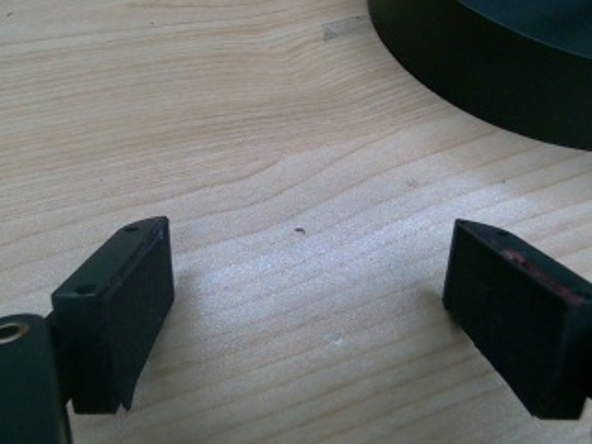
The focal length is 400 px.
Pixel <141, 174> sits thirteen centimetres from the camera.
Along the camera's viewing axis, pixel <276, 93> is fifteen centimetres out.
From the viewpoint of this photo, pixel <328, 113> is fourteen centimetres away.
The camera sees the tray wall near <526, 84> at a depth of thirteen centimetres.
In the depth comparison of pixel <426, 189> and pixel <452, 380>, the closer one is pixel <452, 380>.
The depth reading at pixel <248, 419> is ten centimetres.
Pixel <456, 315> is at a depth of ten centimetres.
